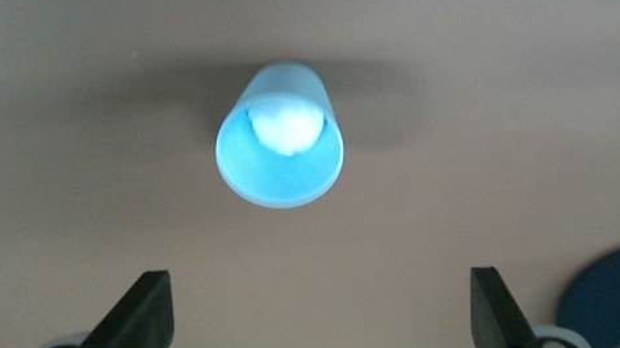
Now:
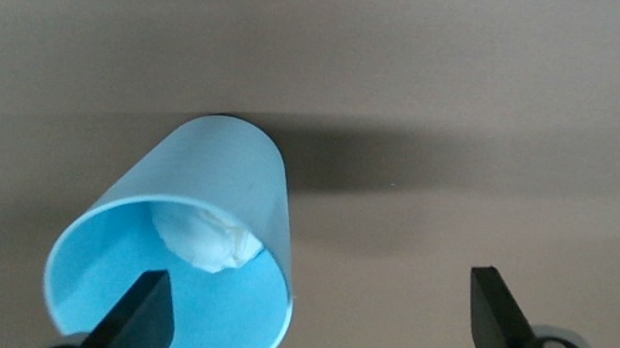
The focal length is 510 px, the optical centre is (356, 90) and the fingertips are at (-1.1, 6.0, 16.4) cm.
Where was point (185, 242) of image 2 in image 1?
[273, 134]
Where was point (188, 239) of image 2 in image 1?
[275, 130]
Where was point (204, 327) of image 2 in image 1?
[287, 176]
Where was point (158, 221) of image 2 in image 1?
[256, 125]
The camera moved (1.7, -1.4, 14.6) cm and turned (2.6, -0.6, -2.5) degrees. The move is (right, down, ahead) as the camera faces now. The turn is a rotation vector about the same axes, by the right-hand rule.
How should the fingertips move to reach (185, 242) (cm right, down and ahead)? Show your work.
Match in image 1: (273, 134)
Lens distortion: small
Without the rotation = (273, 134) rotated by (-2.6, 0.6, 2.5) degrees = (276, 154)
Disparity in x = 276 - 185 = 91 px
Pixels from centre = 276 - 356 = -80 px
Depth = (focal length * move right - pixels from centre * move ahead) / disparity = (510 * 1.7 - (-80) * 14.6) / 91 = (867 - (-1168)) / 91 = 2035 / 91 = 22.4 cm
Right of the camera = (x - centre x) * depth / focal length = (185 - 356) * 22.4 / 510 = -7.5 cm
Down from the camera = (y - centre y) * depth / focal length = (242 - 90) * 22.4 / 510 = 6.7 cm
From the fingertips = (right, down, depth) - fingertips = (-7.5, 6.7, 22.4) - (-1.1, 6.0, 16.4) = (-6.4, 0.7, 6.0) cm
Is that point where the fingertips would close? no
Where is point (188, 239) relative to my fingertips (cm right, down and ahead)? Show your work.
Match in image 1: (275, 130)
Lens distortion: small
Without the rotation = (275, 130) rotated by (-2.6, 0.6, 2.5) degrees = (278, 150)
Disparity in x = 278 - 188 = 90 px
Pixels from centre = 278 - 356 = -78 px
Depth = (focal length * move right - pixels from centre * move ahead) / disparity = (510 * 1.7 - (-78) * 14.6) / 90 = (867 - (-1138.8)) / 90 = 2005.8 / 90 = 22.3 cm
Right of the camera = (x - centre x) * depth / focal length = (188 - 356) * 22.3 / 510 = -7.3 cm
Down from the camera = (y - centre y) * depth / focal length = (239 - 90) * 22.3 / 510 = 6.5 cm
From the fingertips = (right, down, depth) - fingertips = (-7.3, 6.5, 22.3) - (-1.1, 6.0, 16.4) = (-6.2, 0.5, 5.9) cm
Is that point where the fingertips would close? no
